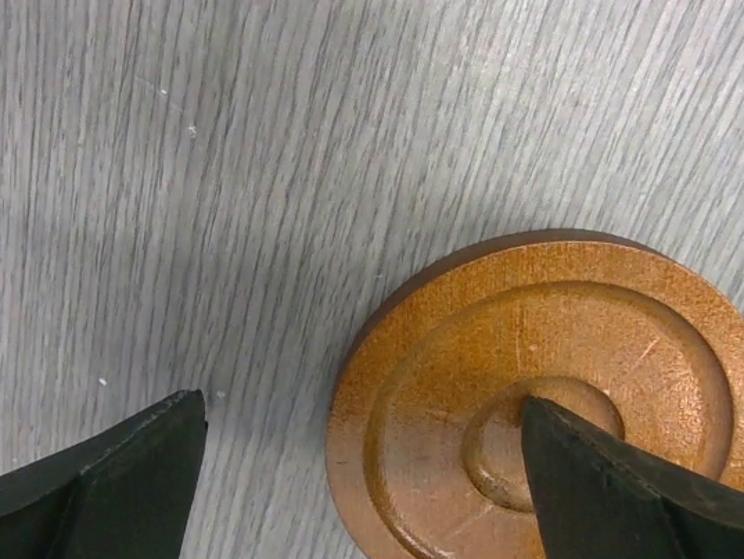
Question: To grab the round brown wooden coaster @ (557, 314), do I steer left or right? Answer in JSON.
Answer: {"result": "right"}

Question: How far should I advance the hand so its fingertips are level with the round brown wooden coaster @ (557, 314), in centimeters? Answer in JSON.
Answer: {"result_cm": 0.9}

